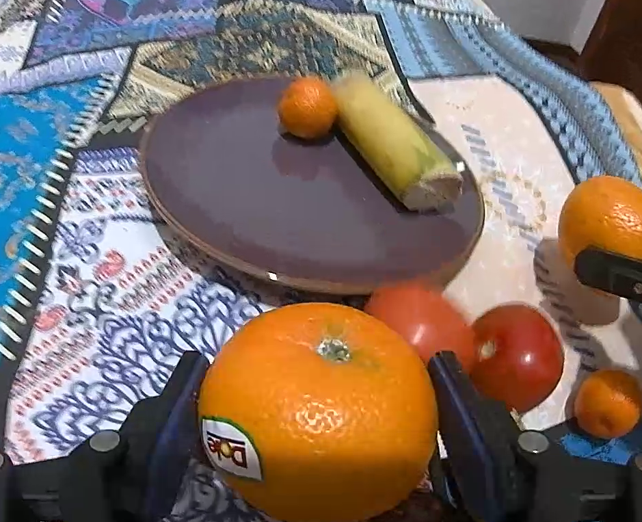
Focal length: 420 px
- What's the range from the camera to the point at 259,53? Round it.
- Roughly 0.32 m
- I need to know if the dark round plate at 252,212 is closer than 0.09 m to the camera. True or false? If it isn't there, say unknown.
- False
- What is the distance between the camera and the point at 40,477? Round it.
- Roughly 0.06 m
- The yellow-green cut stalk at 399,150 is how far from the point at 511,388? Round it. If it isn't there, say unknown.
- Roughly 0.14 m
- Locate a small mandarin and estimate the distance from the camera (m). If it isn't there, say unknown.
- 308,108, 0.24 m
